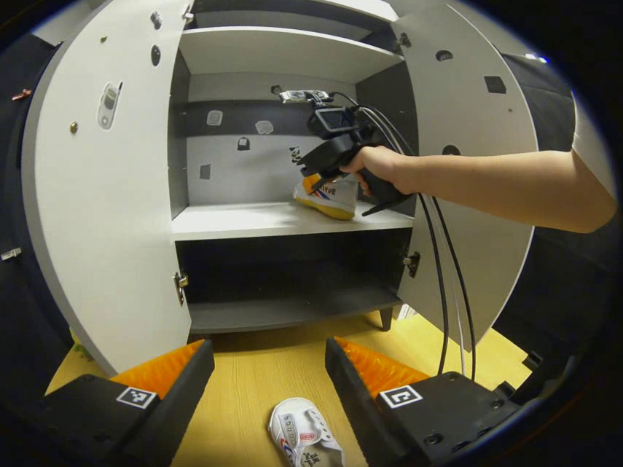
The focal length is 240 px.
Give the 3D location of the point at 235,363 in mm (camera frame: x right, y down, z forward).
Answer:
(-145, 313, 398)

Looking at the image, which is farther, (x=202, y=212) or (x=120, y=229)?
(x=202, y=212)

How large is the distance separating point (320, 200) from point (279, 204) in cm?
15.0

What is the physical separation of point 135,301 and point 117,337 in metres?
0.054

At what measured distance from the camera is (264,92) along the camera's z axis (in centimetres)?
51.6

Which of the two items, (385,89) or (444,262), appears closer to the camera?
(444,262)

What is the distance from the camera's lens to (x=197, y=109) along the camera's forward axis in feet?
1.541

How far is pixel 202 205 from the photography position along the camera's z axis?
540mm

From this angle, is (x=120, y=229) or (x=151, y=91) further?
(x=151, y=91)

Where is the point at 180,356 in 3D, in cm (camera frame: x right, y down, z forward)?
(-7.2, 8.3, 10.2)

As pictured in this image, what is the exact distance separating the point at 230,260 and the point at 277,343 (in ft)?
0.922

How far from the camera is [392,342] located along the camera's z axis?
0.492m

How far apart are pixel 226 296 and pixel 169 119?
42.7 centimetres

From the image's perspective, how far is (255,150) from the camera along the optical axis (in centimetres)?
56.2

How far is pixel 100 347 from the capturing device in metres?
0.092

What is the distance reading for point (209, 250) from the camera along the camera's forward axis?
57.3 cm

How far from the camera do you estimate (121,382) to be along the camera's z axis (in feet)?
0.195

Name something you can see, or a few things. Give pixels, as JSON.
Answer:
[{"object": "floor shoe", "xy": [305, 439]}]
